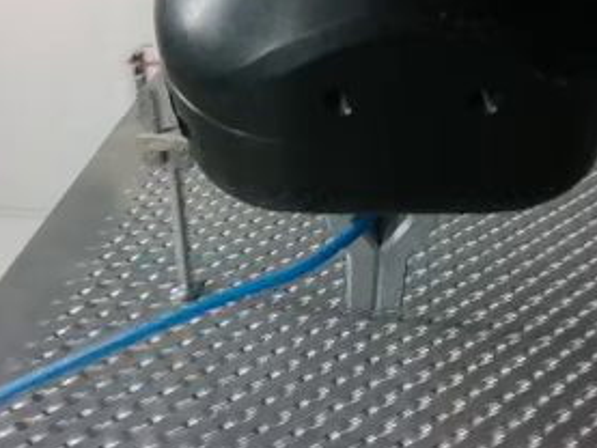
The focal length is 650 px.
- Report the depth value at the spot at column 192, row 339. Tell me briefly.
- That's 420 millimetres.
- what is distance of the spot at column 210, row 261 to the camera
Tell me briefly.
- 485 millimetres or so.
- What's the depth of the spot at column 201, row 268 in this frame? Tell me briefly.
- Close to 479 millimetres.
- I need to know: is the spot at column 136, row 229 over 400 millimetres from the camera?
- yep
